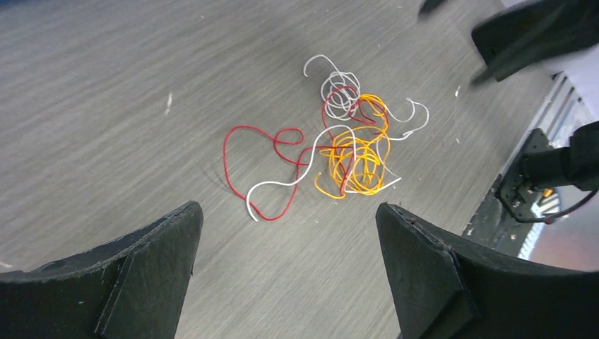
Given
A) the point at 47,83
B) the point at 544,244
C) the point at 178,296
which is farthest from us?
the point at 544,244

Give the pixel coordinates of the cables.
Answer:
(346, 152)

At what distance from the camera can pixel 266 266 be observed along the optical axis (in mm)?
320

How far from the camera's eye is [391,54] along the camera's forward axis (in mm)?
459

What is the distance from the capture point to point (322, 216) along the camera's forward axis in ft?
1.176

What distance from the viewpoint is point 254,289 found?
310 millimetres

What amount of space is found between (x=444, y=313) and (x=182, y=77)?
32.0 centimetres

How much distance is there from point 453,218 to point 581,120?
1.586ft

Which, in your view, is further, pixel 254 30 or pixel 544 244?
pixel 544 244

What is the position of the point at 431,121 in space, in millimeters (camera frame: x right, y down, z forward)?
(202, -75, 467)

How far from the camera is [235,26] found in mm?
359

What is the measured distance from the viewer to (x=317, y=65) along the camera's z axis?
0.398 metres

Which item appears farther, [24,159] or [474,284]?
[24,159]

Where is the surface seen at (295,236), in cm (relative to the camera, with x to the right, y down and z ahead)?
(-0.4, 7.3, 34.0)

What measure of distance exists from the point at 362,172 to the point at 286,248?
0.139 metres

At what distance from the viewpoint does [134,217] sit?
279 mm

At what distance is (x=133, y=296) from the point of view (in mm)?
83

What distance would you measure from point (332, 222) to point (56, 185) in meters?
0.272
